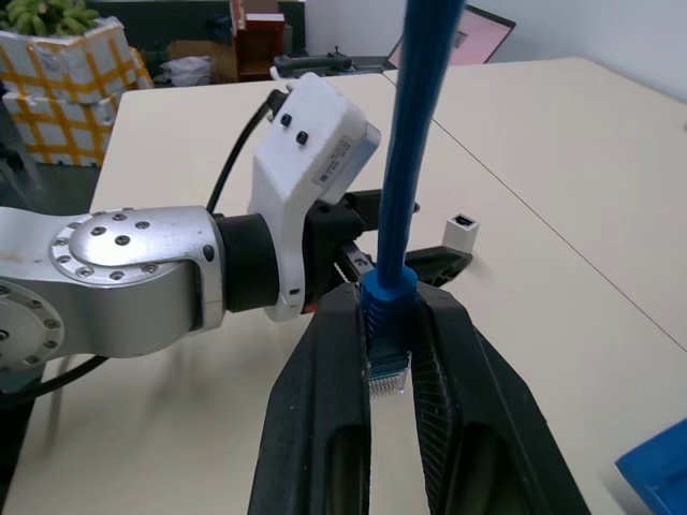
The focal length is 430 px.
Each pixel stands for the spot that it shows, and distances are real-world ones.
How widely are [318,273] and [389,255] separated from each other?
4.69 inches

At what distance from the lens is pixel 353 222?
7.75 inches

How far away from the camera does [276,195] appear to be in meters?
0.173

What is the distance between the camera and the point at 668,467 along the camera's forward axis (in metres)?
0.178

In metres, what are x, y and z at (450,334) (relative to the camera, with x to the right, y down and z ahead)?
(0.019, 0.013, 0.074)

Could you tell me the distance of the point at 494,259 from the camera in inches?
13.13

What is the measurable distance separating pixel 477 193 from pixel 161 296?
32.2 cm

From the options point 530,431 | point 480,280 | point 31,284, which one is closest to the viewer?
point 530,431

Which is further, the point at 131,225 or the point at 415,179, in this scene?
the point at 131,225

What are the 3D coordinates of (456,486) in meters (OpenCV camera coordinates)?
(0.018, 0.036, 0.066)

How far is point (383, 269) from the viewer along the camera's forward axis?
8.1 centimetres

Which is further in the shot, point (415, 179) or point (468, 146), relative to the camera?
point (468, 146)

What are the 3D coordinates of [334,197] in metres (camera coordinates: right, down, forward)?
(-0.002, -0.025, 0.178)

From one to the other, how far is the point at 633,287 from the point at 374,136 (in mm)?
262

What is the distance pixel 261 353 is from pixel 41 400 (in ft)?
0.410

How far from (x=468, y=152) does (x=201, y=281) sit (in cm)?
37.3

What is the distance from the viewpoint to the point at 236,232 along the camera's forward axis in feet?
0.631

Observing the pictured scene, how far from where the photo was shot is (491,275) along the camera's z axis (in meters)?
0.319

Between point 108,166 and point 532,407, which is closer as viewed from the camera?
point 532,407

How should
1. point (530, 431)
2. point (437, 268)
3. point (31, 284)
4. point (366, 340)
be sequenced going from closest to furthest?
1. point (530, 431)
2. point (366, 340)
3. point (31, 284)
4. point (437, 268)

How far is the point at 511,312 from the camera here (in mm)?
291

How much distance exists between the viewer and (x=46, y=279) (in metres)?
0.160

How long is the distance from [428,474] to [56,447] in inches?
8.93
